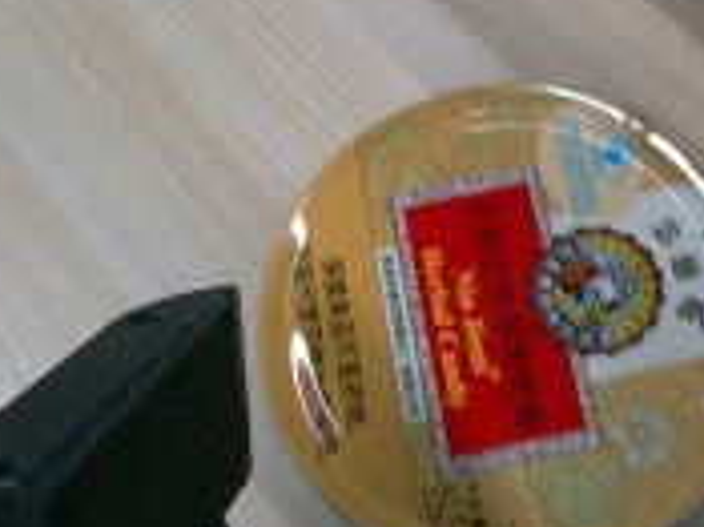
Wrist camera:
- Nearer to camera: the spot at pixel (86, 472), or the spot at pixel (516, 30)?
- In the depth comparison of the spot at pixel (86, 472) and the spot at pixel (516, 30), the closer one is the spot at pixel (86, 472).
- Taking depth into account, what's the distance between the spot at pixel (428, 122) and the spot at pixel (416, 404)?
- Taking depth into account, the spot at pixel (428, 122) and the spot at pixel (416, 404) are 41 millimetres apart.
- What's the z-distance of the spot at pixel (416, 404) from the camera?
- Judging by eye, the spot at pixel (416, 404) is 115 millimetres from the camera.
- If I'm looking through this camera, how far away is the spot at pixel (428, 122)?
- The spot at pixel (428, 122) lies at roughly 128 millimetres from the camera.
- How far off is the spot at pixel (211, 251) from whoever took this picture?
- The image puts the spot at pixel (211, 251) at a depth of 155 millimetres.
